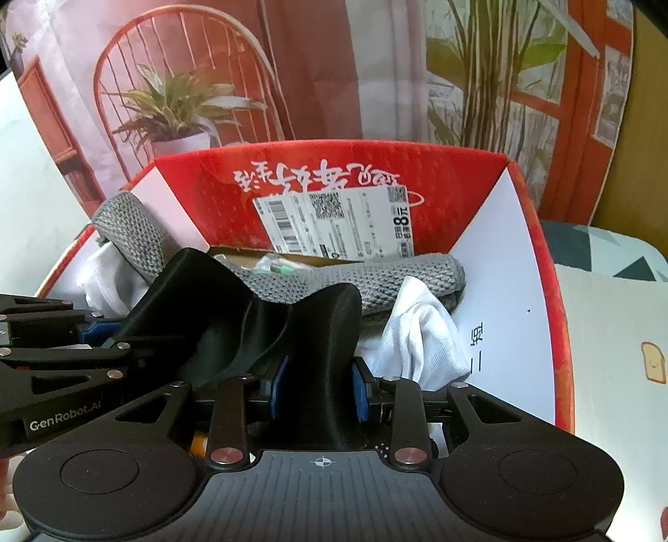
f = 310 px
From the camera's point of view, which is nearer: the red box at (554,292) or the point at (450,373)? red box at (554,292)
